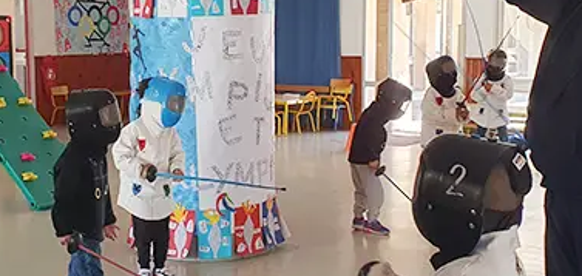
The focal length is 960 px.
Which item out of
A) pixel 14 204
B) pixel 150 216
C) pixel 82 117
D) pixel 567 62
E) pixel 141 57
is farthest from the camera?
pixel 14 204

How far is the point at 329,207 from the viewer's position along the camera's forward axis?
821 cm

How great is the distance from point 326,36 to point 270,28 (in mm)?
8402

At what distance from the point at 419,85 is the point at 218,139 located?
11.3 meters

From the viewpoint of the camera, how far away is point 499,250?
204 cm

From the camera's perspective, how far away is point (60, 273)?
601 cm

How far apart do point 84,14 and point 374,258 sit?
9.93m

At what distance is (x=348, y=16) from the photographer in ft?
48.5

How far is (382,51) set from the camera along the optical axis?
15.4 m

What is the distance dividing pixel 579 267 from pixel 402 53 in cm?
1388

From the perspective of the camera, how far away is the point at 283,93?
15.0 metres

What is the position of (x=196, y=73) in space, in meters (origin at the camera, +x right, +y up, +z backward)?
(-0.61, 0.42, -6.18)

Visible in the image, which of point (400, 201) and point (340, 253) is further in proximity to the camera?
point (400, 201)

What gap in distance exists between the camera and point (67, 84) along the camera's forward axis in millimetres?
14817

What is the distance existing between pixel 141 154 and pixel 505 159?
3.51 m

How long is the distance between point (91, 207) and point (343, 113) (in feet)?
34.1

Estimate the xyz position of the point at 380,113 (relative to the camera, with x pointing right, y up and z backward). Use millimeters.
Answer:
(664, 184, -7134)

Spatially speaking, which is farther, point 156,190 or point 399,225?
point 399,225

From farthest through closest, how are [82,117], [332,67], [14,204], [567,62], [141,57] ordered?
[332,67] → [14,204] → [141,57] → [82,117] → [567,62]

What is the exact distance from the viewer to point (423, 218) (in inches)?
80.7

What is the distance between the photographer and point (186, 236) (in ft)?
20.8

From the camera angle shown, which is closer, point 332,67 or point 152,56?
point 152,56

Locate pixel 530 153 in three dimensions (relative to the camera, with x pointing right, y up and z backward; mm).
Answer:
(646, -42, -2609)
